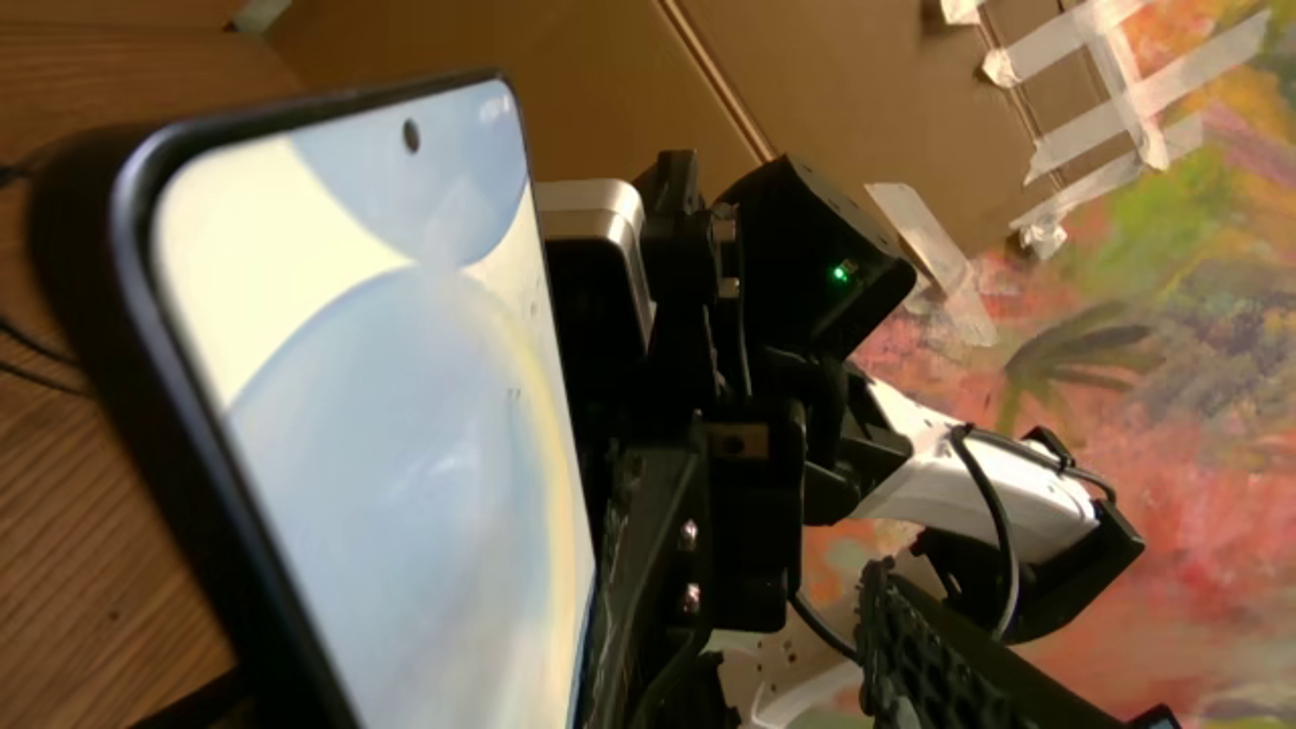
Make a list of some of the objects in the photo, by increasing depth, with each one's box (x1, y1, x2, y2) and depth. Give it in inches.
- cardboard sheet: [678, 0, 1069, 255], 33.8 in
- colorful painting: [806, 0, 1296, 729], 39.9 in

